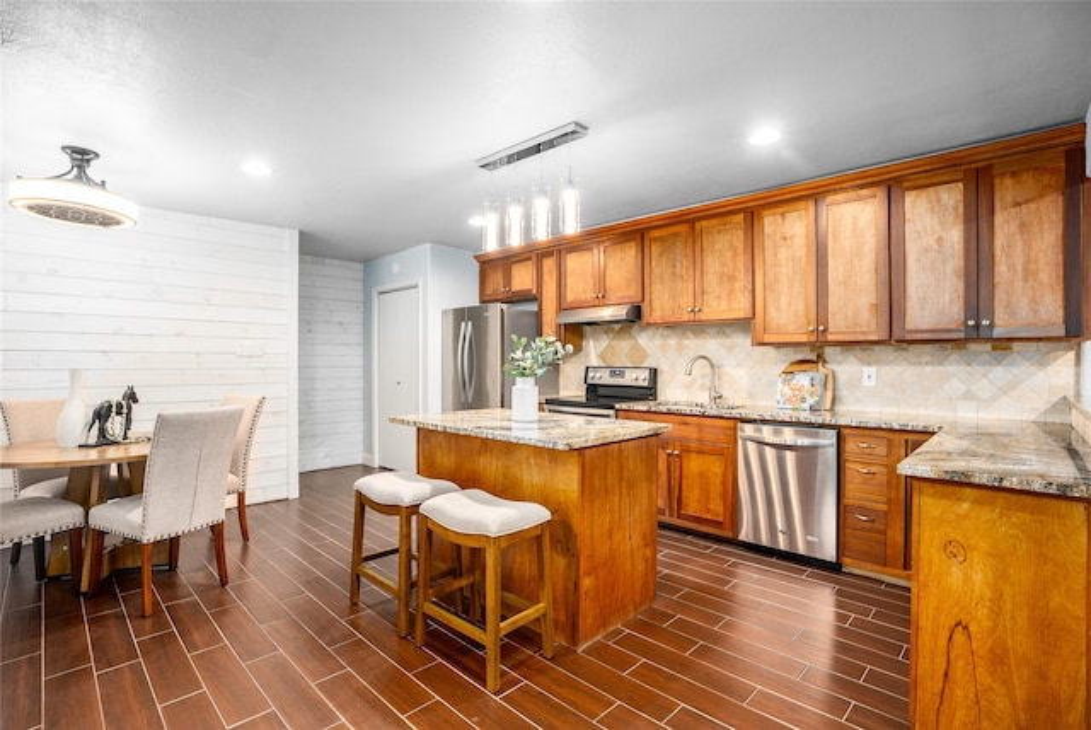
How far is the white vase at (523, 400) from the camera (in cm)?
268.2
